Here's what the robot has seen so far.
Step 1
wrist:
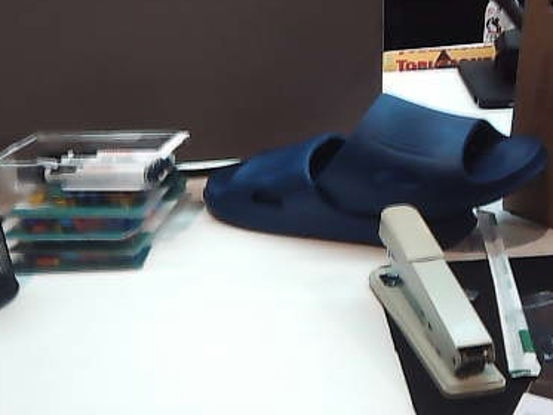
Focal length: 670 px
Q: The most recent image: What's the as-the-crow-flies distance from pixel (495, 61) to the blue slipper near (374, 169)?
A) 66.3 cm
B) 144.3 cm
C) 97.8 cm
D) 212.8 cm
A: A
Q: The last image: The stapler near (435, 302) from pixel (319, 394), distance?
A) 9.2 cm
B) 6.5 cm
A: A
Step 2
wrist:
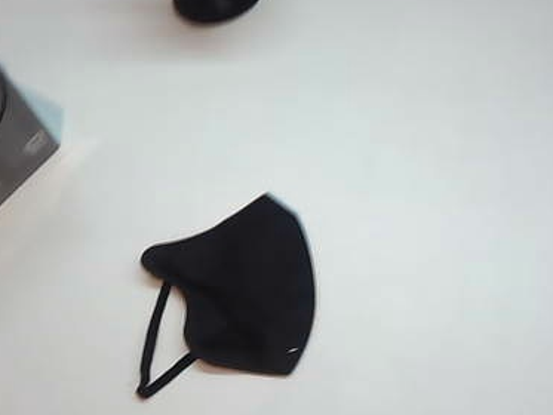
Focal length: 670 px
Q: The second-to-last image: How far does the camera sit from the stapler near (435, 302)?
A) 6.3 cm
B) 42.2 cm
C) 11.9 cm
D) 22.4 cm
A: B
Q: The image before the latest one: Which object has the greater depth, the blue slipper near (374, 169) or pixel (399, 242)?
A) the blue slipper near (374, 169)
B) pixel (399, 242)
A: A
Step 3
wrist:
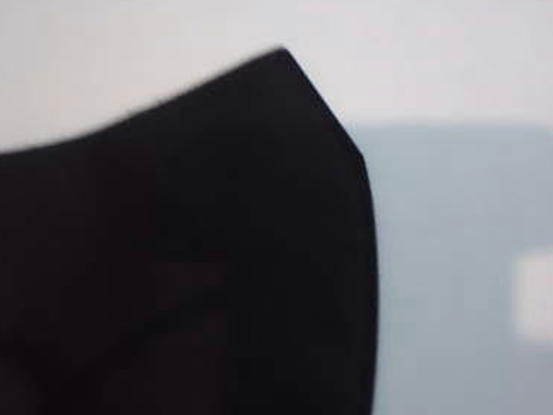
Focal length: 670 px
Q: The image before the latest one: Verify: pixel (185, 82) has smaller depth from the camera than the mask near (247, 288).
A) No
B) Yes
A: A
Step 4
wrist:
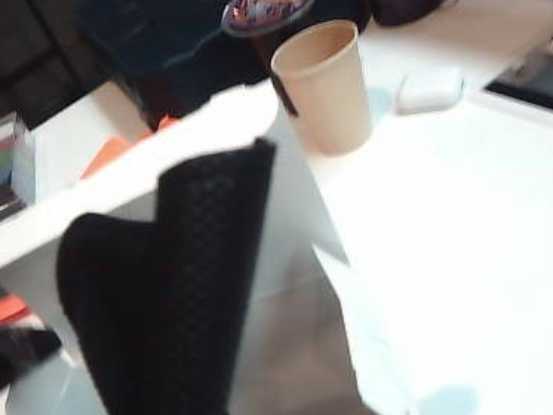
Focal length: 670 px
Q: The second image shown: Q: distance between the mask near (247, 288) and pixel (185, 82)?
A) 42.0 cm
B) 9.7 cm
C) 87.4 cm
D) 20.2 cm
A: D
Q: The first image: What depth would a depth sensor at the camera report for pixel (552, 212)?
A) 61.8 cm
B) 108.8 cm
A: A
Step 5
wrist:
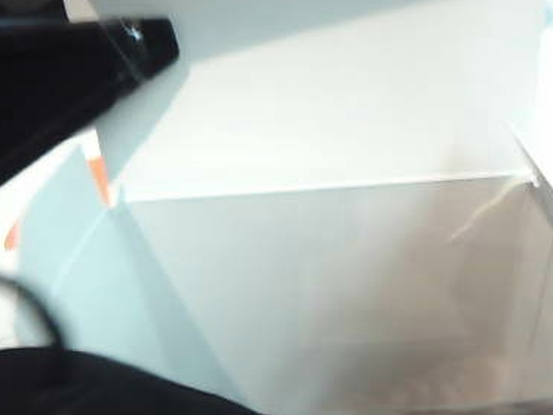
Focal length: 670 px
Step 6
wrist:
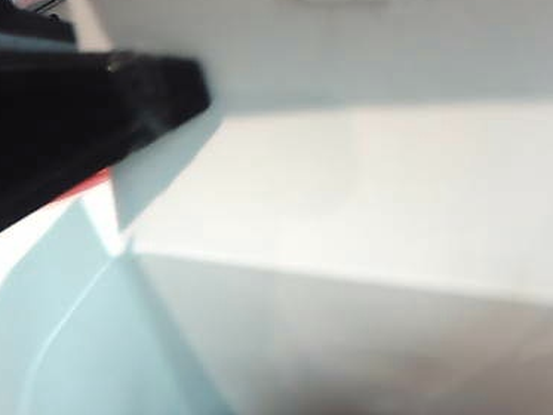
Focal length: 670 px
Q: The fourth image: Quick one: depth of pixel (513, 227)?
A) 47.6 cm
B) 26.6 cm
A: A
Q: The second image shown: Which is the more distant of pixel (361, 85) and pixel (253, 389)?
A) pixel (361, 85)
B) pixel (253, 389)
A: A
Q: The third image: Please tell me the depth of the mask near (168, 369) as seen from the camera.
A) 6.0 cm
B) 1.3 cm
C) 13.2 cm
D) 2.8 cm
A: C
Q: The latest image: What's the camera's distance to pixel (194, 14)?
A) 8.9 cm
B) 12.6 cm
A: B
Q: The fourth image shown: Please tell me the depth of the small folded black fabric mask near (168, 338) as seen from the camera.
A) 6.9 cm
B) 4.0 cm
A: A
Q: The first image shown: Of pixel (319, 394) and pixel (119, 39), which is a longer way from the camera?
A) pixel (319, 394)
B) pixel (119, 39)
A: B
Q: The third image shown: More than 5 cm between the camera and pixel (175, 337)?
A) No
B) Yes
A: B
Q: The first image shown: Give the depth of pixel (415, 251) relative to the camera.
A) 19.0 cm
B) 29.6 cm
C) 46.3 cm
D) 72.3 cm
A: C
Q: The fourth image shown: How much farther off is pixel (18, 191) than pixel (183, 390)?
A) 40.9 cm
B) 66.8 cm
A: B
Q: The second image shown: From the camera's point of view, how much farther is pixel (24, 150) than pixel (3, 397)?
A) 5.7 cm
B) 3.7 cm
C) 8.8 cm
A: C
